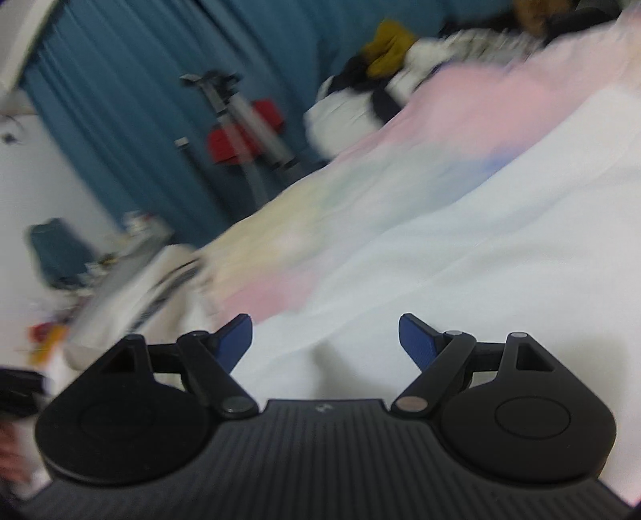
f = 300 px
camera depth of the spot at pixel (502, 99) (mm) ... 281
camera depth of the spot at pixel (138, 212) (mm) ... 1698
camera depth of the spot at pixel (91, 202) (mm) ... 1641
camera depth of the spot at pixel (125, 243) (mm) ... 1481
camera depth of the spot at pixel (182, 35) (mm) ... 1059
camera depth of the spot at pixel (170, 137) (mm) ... 1399
